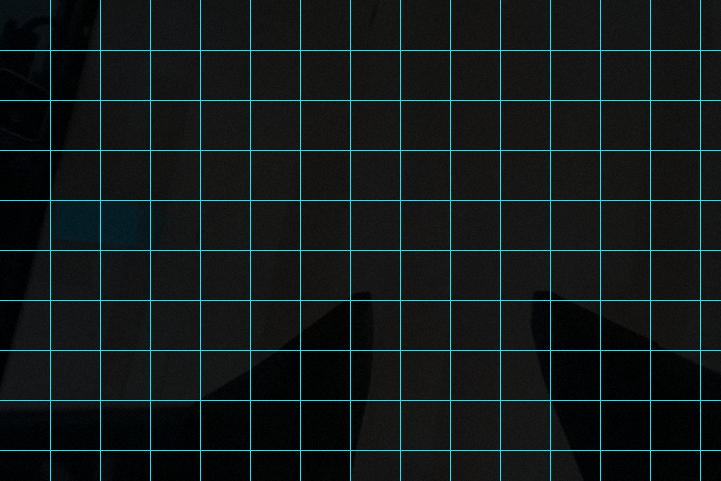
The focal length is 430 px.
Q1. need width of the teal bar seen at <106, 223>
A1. Roughly 3.2 cm.

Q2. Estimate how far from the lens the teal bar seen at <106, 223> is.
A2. Roughly 31.5 cm.

